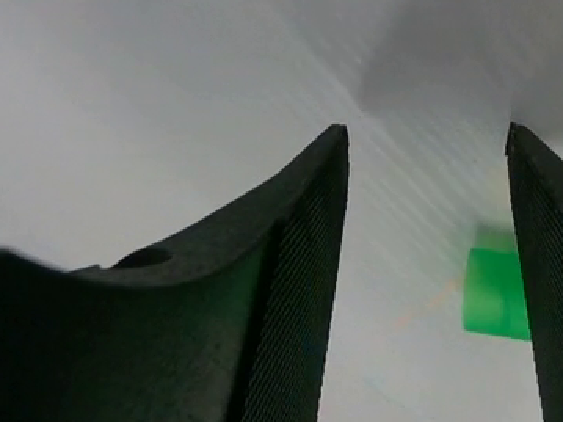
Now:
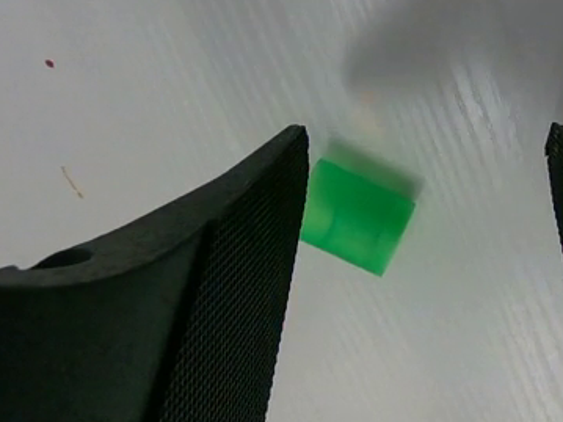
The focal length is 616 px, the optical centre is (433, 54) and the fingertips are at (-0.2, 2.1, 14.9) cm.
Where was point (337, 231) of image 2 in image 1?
[514, 315]
